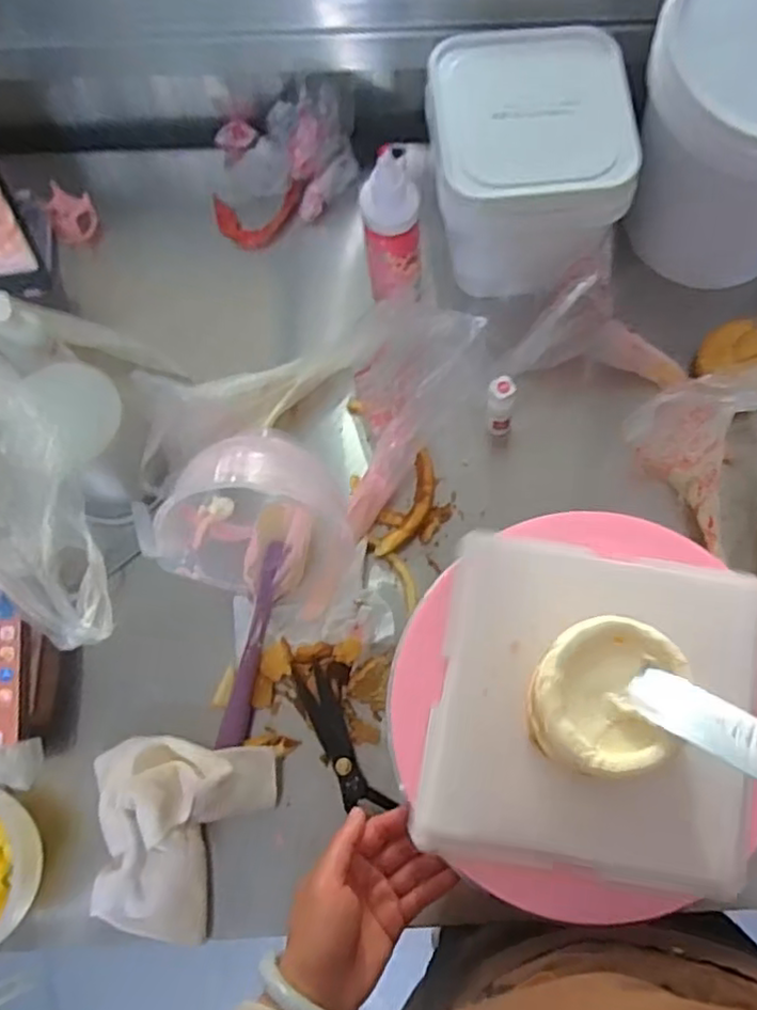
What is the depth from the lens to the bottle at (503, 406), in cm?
65.9
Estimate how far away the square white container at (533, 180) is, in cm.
66.3
